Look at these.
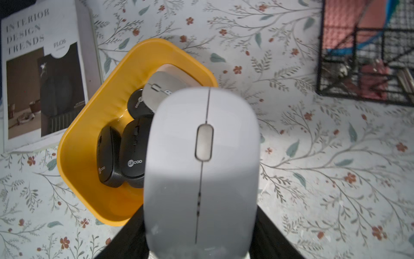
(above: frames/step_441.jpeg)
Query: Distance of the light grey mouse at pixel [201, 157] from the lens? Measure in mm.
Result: 65 millimetres
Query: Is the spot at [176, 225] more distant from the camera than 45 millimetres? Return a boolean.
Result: true
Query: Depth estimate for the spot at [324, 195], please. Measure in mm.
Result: 229 millimetres
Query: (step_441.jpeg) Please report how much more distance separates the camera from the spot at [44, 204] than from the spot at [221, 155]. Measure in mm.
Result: 210 millimetres
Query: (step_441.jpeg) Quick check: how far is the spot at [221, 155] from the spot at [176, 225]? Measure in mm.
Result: 35 millimetres
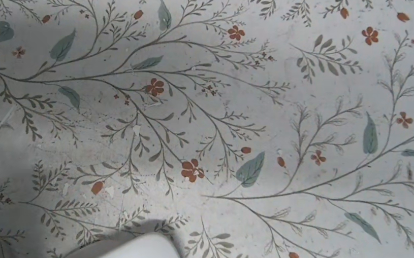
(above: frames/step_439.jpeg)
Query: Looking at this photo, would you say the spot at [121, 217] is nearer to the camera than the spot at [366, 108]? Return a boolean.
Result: true
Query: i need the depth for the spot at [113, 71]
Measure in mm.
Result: 305 millimetres
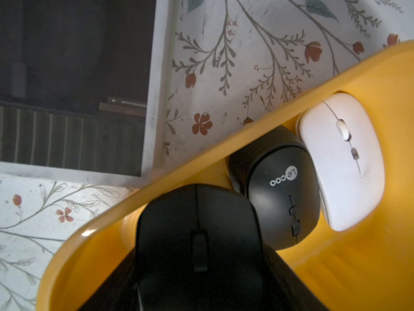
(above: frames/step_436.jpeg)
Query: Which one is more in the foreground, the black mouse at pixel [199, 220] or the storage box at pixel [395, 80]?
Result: the black mouse
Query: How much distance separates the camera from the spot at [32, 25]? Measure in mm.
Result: 76 millimetres
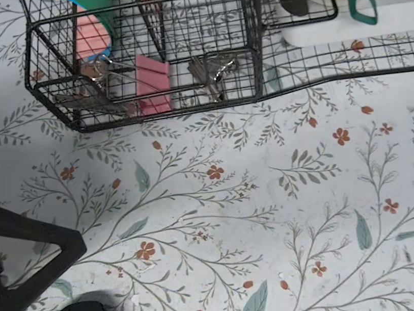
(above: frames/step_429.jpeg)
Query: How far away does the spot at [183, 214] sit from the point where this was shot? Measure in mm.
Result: 328 millimetres
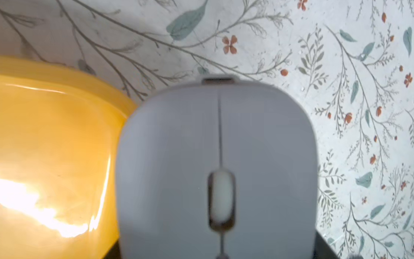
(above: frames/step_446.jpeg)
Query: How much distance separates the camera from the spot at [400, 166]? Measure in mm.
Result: 333 millimetres
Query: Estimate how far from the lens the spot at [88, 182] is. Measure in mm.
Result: 157 millimetres
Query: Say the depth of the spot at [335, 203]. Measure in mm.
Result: 289 millimetres
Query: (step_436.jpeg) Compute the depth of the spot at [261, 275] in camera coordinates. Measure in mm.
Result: 72 millimetres
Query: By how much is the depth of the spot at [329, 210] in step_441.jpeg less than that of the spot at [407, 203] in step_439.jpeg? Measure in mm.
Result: 89 millimetres
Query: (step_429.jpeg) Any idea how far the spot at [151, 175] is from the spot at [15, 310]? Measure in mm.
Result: 180 millimetres
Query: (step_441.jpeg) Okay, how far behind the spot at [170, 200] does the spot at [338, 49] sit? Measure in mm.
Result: 186 millimetres
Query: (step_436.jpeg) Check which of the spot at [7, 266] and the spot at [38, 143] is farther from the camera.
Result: the spot at [7, 266]
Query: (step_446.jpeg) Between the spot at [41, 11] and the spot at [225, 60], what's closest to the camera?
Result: the spot at [41, 11]
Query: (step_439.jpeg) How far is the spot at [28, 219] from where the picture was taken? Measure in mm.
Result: 270 millimetres
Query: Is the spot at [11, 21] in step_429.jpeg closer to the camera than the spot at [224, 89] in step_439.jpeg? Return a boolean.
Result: false
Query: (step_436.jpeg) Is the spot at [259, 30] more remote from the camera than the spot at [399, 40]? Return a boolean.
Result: false
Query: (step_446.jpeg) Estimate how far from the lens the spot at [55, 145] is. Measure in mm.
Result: 143 millimetres
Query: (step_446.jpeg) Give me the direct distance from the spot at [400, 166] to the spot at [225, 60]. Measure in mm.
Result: 303 millimetres
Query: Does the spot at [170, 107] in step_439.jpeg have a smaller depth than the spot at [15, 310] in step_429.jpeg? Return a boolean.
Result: false
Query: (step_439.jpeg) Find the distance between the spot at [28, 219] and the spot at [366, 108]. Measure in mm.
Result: 309 millimetres
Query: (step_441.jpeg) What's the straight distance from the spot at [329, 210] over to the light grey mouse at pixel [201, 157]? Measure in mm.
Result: 277 millimetres
